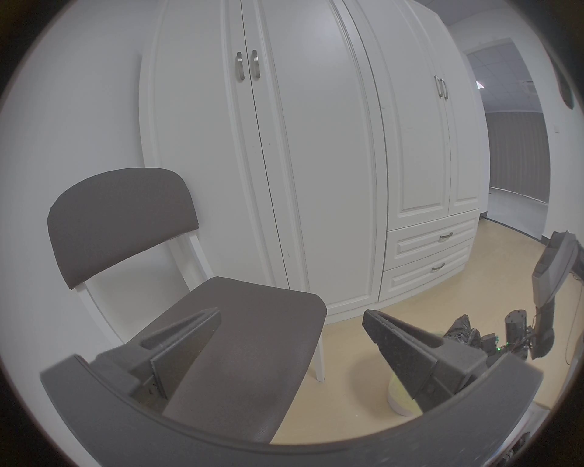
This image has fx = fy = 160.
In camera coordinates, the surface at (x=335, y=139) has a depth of 0.42 meters.
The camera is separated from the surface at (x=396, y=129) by 0.42 meters.
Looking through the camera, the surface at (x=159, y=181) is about 0.32 meters away.
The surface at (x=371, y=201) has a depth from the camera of 0.50 meters.
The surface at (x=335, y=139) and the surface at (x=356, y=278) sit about 0.52 meters from each other.
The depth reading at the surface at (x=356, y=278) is 0.60 meters.
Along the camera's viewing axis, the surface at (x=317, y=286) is 0.60 meters out.
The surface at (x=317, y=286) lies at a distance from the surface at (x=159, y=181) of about 0.63 meters.
